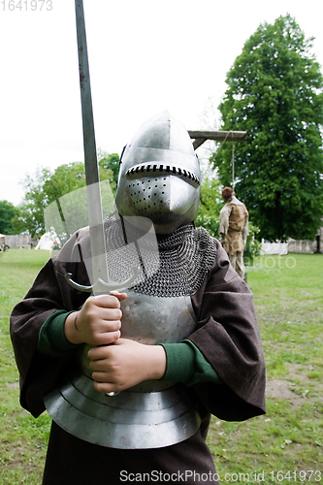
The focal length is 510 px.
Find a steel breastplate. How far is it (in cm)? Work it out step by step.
Pixel: (140, 401)
Edge pixels: (95, 443), (188, 298)
Span in pixels = sqrt((188 - 95)^2 + (443 - 298)^2) = 172 px
Real span ≈ 40.7 cm
Distance from the camera = focal length * real span / span in pixels = 510 * 40.7 / 172 = 120.7 cm
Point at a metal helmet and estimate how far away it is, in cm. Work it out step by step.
Pixel: (160, 175)
Edge pixels: (159, 233), (160, 113)
Span in pixels = sqrt((160 - 159)^2 + (233 - 113)^2) = 120 px
Real span ≈ 30.0 cm
Distance from the camera = focal length * real span / span in pixels = 510 * 30.0 / 120 = 127.5 cm
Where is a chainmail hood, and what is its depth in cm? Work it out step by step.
Pixel: (159, 258)
Edge pixels: (107, 248), (210, 267)
Span in pixels = sqrt((210 - 107)^2 + (267 - 248)^2) = 105 px
Real span ≈ 27.4 cm
Distance from the camera = focal length * real span / span in pixels = 510 * 27.4 / 105 = 133.1 cm
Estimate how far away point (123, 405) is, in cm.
118.2
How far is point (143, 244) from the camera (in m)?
1.338
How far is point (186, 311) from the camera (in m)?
1.274
